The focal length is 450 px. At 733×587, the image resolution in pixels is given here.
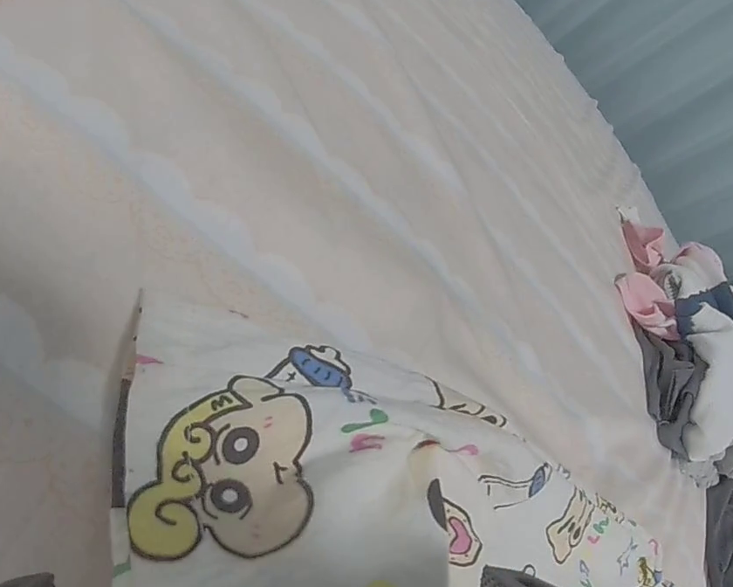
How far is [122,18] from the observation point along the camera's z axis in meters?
0.17

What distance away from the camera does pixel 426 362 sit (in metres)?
0.20

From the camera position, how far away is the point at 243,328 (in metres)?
0.14

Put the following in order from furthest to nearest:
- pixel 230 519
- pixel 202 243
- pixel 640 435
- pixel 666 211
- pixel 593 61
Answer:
1. pixel 666 211
2. pixel 593 61
3. pixel 640 435
4. pixel 202 243
5. pixel 230 519

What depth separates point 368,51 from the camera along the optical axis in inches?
11.52

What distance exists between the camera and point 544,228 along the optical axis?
1.217 feet

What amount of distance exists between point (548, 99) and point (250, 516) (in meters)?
0.68

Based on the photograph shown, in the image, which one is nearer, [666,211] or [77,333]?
[77,333]

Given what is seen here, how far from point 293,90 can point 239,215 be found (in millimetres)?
93

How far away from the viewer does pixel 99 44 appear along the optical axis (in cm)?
15.2

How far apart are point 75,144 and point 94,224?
0.03 metres

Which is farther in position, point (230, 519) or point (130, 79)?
point (130, 79)

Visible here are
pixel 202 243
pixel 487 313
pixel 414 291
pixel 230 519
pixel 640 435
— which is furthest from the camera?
pixel 640 435

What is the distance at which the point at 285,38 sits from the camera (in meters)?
0.24

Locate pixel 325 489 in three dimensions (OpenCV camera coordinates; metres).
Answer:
(-0.008, 0.044, 0.096)

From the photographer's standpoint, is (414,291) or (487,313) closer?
(414,291)

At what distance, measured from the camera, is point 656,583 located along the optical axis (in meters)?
0.28

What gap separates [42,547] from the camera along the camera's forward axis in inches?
3.00

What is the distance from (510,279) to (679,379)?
0.29 meters

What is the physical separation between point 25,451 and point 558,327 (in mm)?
316

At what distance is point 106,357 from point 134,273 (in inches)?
1.12

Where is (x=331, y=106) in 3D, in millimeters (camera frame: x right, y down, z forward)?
(-16, -99, 234)

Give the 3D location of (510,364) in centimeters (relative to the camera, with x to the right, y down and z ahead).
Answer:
(8.0, 3.7, 24.8)
